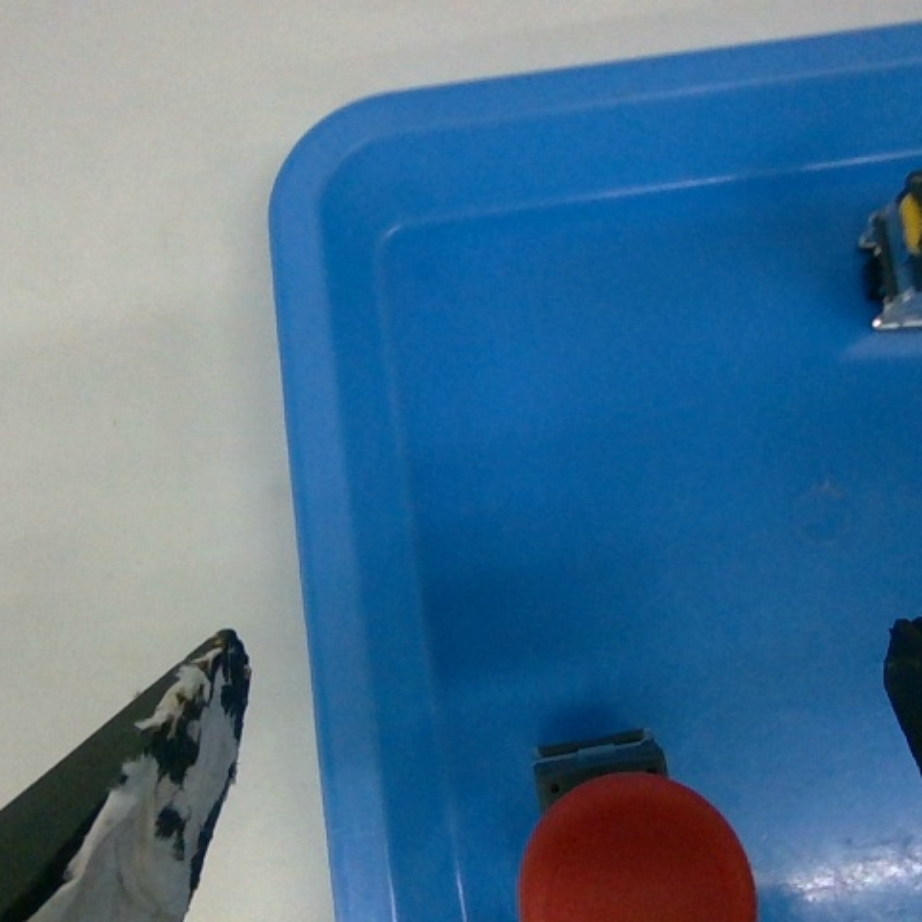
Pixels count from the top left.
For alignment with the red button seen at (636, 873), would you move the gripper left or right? right
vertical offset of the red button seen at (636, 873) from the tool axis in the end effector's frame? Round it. It's 5 cm down.
